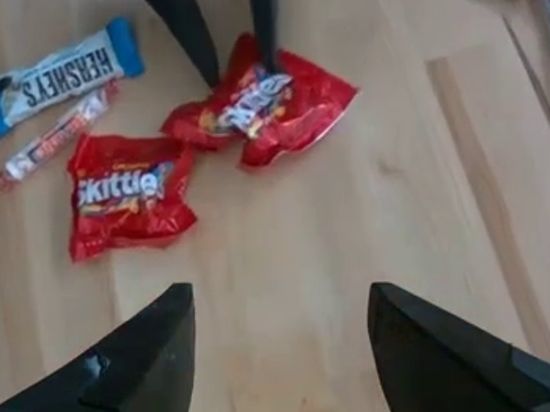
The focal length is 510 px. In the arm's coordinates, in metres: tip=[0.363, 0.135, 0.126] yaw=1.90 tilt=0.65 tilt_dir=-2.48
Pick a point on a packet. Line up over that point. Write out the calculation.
Packet: at (14, 93)
Spot straight below the gripper: (338, 333)
Gap right in the picture ≈ -0.166 m
Gap up in the picture ≈ 0.126 m
Picture right, in the arm's axes = (cos(yaw), sin(yaw)) = (cos(1.90), sin(1.90)) = (-0.323, 0.946)
Picture up, in the arm's axes = (-sin(yaw), cos(yaw)) = (-0.946, -0.323)
Move = gap right * picture right + gap up * picture up = -0.166 * (-0.323, 0.946) + 0.126 * (-0.946, -0.323) = (-0.066, -0.198) m
New position = tip + move = (0.363, 0.135) + (-0.066, -0.198) = (0.297, -0.063) m
Length of the move = sqrt((-0.066)^2 + (-0.198)^2) = 0.209 m
Lined up before the move (within 0.02 m)? 0.209 >= 0.02, so no
